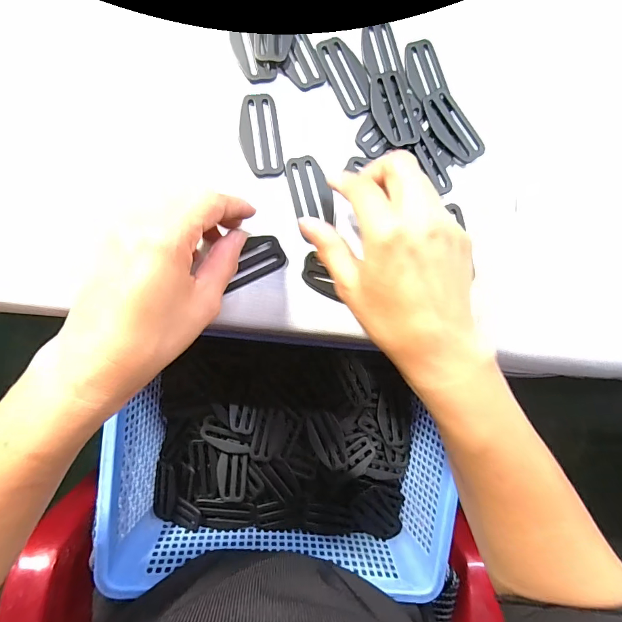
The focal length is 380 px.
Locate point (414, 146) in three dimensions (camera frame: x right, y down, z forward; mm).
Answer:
(76, -122, 279)

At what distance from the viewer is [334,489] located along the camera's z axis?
1.270 ft

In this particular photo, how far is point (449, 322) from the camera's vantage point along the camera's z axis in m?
0.195

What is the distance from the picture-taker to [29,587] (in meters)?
0.345

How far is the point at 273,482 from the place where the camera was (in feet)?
1.245

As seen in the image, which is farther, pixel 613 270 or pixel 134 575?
pixel 613 270

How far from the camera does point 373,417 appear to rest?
0.389 meters

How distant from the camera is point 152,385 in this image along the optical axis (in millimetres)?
354

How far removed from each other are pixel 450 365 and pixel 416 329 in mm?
27

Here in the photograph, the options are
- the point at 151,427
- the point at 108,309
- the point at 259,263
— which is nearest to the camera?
the point at 108,309

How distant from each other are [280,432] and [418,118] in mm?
302

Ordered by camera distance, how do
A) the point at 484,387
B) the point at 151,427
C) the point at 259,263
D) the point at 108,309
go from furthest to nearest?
the point at 151,427, the point at 259,263, the point at 484,387, the point at 108,309

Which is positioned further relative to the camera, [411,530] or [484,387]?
[411,530]

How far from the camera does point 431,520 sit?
14.27 inches

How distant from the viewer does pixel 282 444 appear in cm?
37.5

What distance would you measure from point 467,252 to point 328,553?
0.315 m

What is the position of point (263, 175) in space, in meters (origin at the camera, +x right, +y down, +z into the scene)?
(-0.033, -0.096, 0.268)

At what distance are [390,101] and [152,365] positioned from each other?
244 millimetres

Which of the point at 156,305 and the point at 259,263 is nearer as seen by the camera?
the point at 156,305

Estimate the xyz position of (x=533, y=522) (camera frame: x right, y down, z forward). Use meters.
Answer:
(0.129, 0.122, 0.219)

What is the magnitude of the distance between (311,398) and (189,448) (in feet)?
0.427

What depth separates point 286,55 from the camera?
10.63 inches

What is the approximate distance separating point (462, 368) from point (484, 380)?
0.065ft
